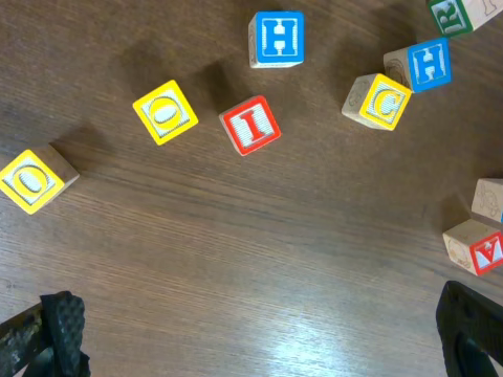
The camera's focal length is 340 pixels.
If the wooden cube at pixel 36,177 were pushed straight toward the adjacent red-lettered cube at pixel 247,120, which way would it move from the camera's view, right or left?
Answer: right
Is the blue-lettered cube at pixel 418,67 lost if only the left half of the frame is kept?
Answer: yes
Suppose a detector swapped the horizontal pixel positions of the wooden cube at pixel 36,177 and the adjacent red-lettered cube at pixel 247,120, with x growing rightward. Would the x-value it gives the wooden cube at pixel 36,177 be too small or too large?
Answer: too large
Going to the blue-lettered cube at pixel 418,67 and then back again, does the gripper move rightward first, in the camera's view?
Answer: yes
